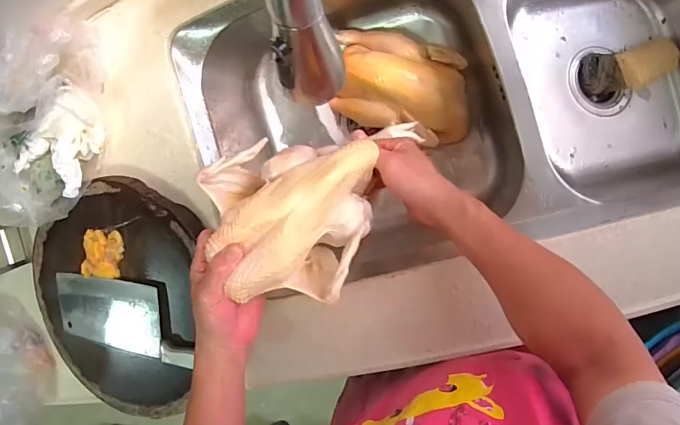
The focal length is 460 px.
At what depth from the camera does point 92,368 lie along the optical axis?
64.1cm

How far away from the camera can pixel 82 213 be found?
0.59 meters

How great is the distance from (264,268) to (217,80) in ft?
1.16

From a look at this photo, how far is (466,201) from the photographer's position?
0.46 metres

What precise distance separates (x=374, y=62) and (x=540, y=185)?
0.28m

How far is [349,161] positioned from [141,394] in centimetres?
48.6

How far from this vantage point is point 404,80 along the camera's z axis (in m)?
0.62

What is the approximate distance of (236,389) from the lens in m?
0.45

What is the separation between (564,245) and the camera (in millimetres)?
489

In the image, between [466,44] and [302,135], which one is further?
[302,135]

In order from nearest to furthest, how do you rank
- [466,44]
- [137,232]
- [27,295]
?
[137,232] → [466,44] → [27,295]

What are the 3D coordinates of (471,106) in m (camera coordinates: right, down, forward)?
(0.206, -0.169, 0.693)

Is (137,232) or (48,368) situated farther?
(48,368)

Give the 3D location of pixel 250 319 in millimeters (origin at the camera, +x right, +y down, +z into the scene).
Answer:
(-95, 113, 474)

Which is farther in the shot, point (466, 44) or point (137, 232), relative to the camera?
point (466, 44)

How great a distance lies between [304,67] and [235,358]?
0.31 m

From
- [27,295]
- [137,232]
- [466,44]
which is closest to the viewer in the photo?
[137,232]

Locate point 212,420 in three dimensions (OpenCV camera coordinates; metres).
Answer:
(-0.129, 0.210, 0.421)

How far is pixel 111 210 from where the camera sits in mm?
576

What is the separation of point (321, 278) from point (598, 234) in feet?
1.07

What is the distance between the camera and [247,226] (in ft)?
1.40

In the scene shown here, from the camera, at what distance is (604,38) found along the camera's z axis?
2.064 feet

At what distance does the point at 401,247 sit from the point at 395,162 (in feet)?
0.73
